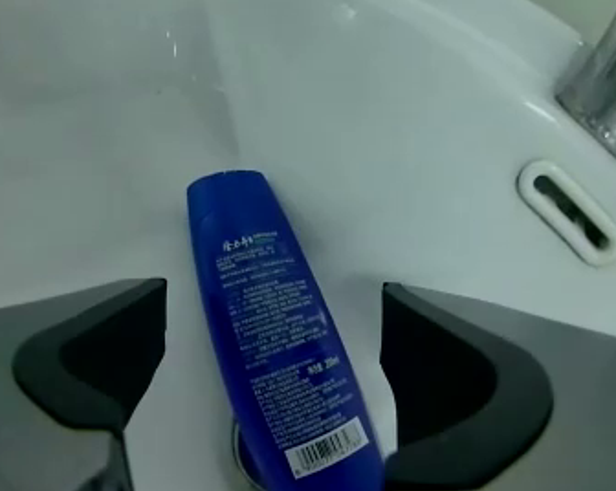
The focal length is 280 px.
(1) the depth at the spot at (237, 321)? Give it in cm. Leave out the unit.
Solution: 11.5
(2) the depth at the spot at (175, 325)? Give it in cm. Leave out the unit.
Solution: 13.1
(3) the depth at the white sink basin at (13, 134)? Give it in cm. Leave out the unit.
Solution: 11.4
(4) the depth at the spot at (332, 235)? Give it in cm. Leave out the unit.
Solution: 15.5
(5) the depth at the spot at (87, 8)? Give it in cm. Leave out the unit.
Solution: 10.9
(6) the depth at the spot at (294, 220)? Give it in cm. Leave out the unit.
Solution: 16.3
